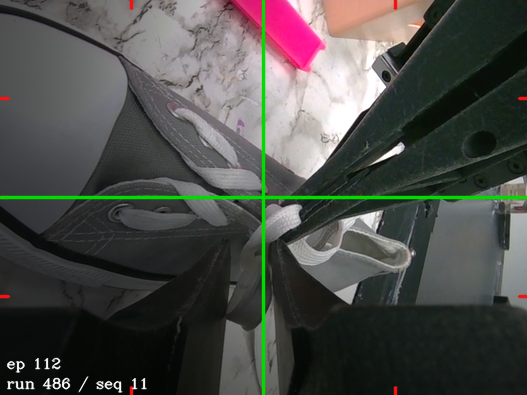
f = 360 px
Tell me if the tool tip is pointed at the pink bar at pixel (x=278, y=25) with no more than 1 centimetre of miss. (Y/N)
N

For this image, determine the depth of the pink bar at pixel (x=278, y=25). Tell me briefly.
Somewhere near 24 centimetres.

